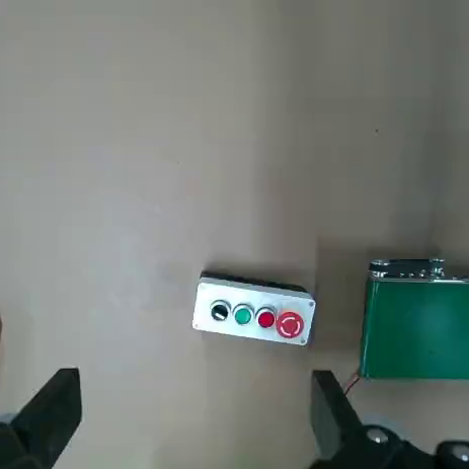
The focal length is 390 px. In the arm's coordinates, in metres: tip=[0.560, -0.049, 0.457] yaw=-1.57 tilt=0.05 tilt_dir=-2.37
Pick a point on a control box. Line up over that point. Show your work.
Control box: pixel (254, 310)
Going straight down, the gripper lands at: (208, 233)
Error right in the image ≈ 0.065 m
Error up in the image ≈ -0.103 m
Image right, in the arm's axes = (cos(yaw), sin(yaw)) = (cos(-1.57), sin(-1.57)) = (0.001, -1.000)
Image up, in the arm's axes = (-sin(yaw), cos(yaw)) = (1.000, 0.001)
Move = error right * image right + error up * image up = 0.065 * (0.001, -1.000) + (-0.103) * (1.000, 0.001) = (-0.103, -0.065) m
New position = tip + move = (0.560, -0.049) + (-0.103, -0.065) = (0.457, -0.114) m
Distance to move = sqrt((-0.103)^2 + (-0.065)^2) = 0.122 m
Lined up to begin with (within 0.02 m)? 0.122 >= 0.02, so no
